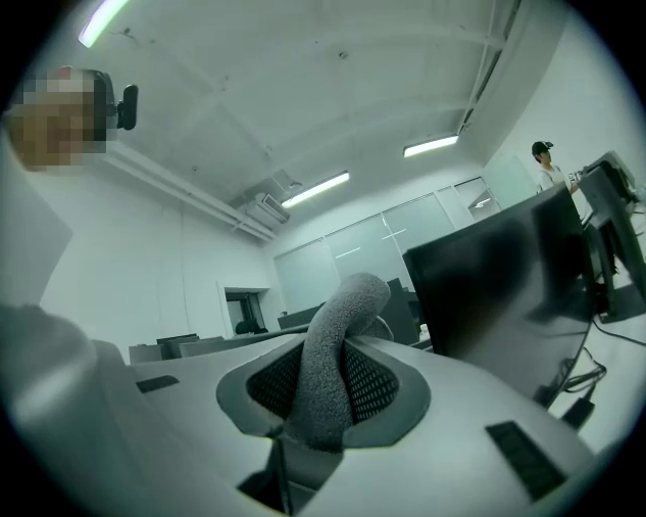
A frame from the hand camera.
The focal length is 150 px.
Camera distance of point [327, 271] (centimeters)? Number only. 286.5
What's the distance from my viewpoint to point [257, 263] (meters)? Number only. 3.066
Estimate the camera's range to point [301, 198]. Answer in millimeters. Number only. 2428
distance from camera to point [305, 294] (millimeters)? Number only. 2916
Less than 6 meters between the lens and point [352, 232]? yes
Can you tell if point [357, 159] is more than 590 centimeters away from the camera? no
